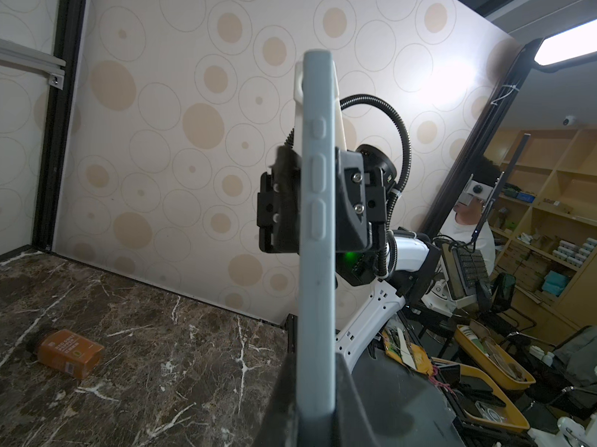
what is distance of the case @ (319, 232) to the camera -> Its depth is about 0.076 m.
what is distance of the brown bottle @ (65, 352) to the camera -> Its depth is about 0.448 m.
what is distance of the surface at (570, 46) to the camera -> Its depth is about 0.499 m.
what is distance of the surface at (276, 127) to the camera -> Its depth is about 0.678 m.
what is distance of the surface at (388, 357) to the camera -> Its depth is about 0.830 m.
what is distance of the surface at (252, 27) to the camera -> Its depth is about 0.615 m.
